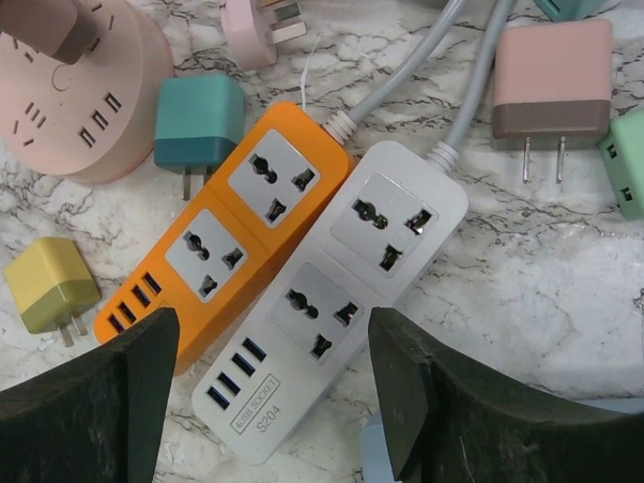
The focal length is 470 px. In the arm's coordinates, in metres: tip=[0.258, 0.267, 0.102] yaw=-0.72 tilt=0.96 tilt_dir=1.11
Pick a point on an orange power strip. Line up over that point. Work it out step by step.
Orange power strip: pixel (220, 252)
Where the gripper would land: (324, 306)
Offset right in the image: about -0.051 m
Offset up in the image: about 0.026 m
Image right, in the arm's axes = (cos(yaw), sin(yaw)) = (cos(-0.72), sin(-0.72)) = (0.752, -0.659)
Image up, in the arm's axes = (-sin(yaw), cos(yaw)) = (0.659, 0.752)
Move = offset right * image right + offset up * image up = -0.051 * (0.752, -0.659) + 0.026 * (0.659, 0.752) = (-0.021, 0.053) m
Goal = tip + move = (0.258, 0.267) + (-0.021, 0.053) = (0.237, 0.320) m
Distance to move = sqrt((-0.021)^2 + 0.053^2) = 0.057 m
Lined up before moving (within 0.02 m)? 0.057 >= 0.02, so no
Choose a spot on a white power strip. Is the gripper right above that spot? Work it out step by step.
White power strip: pixel (376, 240)
Where the gripper would land: (324, 306)
Offset right in the image: about 0.024 m
Offset up in the image: about 0.029 m
Image right, in the arm's axes = (cos(yaw), sin(yaw)) = (cos(-0.72), sin(-0.72)) = (0.752, -0.659)
Image up, in the arm's axes = (-sin(yaw), cos(yaw)) = (0.659, 0.752)
Move = offset right * image right + offset up * image up = 0.024 * (0.752, -0.659) + 0.029 * (0.659, 0.752) = (0.037, 0.006) m
Goal = tip + move = (0.258, 0.267) + (0.037, 0.006) = (0.295, 0.273) m
Distance to move = sqrt(0.037^2 + 0.006^2) = 0.037 m
Lined up (within 0.02 m)? 0.037 >= 0.02, so no
